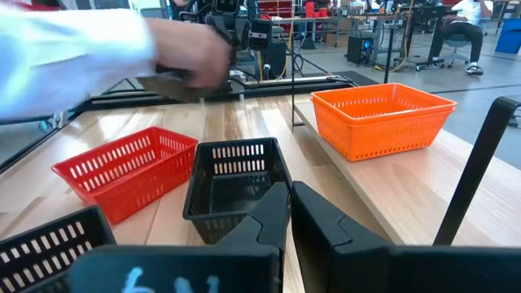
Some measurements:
Does the orange basket at (387,125) appear on the left or right relative to the tool tip? -> right
What forward distance along the gripper's axis separates the fingertips from the orange basket at (387,125)? -> 23.4cm
